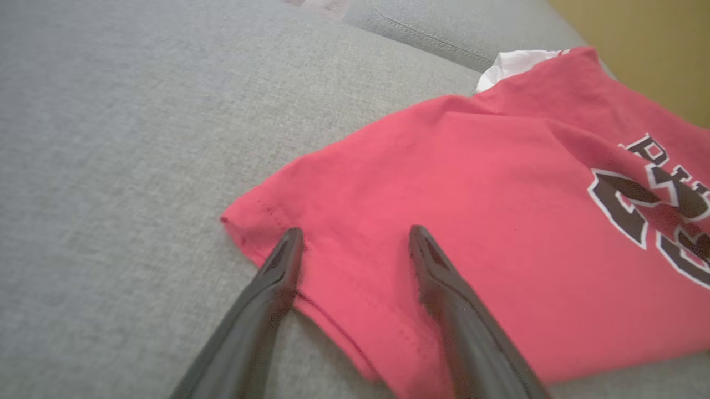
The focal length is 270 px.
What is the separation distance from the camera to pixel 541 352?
0.091 meters

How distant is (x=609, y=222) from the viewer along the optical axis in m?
0.133

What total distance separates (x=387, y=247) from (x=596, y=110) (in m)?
0.174

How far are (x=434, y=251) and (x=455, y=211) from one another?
35 millimetres

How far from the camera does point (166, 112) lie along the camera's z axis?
0.118m

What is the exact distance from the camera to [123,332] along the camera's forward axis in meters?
0.072

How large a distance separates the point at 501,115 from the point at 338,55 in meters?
0.116

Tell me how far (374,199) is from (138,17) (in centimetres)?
18.9

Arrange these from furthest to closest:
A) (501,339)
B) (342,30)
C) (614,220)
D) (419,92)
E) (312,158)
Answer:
(342,30) > (419,92) > (614,220) > (312,158) > (501,339)

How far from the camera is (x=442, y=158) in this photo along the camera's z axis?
0.137 m

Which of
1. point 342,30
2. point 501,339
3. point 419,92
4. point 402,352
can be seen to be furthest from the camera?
point 342,30

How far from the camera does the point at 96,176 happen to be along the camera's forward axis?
9.3 centimetres

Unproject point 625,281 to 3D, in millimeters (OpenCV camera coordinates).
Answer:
(119, 32, 115)

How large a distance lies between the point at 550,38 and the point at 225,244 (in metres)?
0.633

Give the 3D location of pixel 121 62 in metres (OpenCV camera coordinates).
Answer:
(-0.119, -0.074, 0.130)

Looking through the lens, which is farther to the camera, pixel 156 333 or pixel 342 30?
pixel 342 30

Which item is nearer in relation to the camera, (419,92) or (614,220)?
(614,220)

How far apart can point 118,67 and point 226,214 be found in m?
0.109

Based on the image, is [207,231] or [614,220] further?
[614,220]

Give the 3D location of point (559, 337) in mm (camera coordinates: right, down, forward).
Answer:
(73, 47, 95)

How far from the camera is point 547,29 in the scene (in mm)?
502

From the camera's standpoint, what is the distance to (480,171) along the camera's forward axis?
135mm

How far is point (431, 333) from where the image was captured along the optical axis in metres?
0.088
